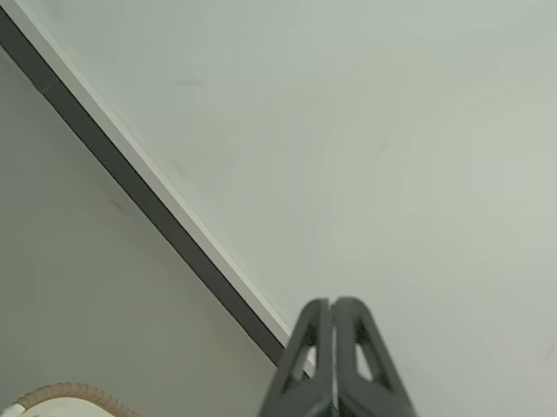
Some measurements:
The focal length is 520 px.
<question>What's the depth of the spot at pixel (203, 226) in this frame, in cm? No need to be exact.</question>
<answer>80 centimeters</answer>
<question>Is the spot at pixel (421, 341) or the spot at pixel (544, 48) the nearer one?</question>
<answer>The spot at pixel (544, 48)</answer>
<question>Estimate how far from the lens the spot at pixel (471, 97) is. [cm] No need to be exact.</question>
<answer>63 centimeters</answer>
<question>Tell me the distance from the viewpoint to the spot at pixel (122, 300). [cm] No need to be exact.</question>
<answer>70 centimeters</answer>
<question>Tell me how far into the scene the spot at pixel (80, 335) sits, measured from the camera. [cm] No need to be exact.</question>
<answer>62 centimeters</answer>
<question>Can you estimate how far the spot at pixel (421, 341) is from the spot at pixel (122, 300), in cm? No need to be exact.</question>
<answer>46 centimeters</answer>
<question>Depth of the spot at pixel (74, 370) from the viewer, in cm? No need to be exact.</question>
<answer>59 centimeters</answer>
